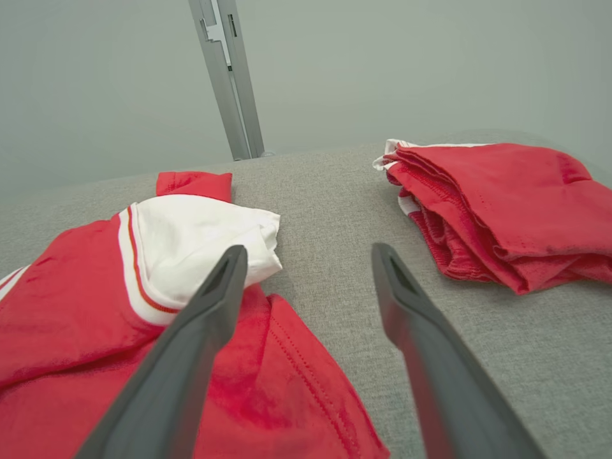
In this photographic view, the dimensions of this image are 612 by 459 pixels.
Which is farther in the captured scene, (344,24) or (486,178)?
(344,24)

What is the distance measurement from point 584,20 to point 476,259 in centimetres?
72.8

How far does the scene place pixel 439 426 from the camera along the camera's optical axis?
0.201ft

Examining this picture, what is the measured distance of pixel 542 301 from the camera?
0.631 feet

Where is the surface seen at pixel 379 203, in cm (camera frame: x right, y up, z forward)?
(6.6, 2.4, 28.4)

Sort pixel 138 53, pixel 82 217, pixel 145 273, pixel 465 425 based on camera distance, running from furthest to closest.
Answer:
pixel 138 53 → pixel 82 217 → pixel 145 273 → pixel 465 425

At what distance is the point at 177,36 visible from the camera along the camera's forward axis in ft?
1.80

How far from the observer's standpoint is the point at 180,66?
0.58 metres

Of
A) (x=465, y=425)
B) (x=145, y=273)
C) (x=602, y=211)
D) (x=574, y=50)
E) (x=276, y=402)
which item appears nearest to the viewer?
(x=465, y=425)

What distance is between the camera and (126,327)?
17.3 centimetres

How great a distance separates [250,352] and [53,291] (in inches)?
5.53

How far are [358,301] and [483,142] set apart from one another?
299mm

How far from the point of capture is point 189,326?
73mm

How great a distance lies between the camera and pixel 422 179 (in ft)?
0.76

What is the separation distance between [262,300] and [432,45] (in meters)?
0.63

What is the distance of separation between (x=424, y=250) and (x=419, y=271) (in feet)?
0.07

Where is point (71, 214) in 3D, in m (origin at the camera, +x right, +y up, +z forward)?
(-0.251, 0.016, 0.324)

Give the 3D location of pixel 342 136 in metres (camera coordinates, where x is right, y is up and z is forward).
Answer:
(0.080, 0.207, 0.700)

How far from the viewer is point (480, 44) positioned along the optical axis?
0.60m

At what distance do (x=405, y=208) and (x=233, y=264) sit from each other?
7.81 inches

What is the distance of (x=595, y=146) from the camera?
30.11 inches

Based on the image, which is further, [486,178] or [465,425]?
[486,178]

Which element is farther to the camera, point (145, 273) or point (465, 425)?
point (145, 273)
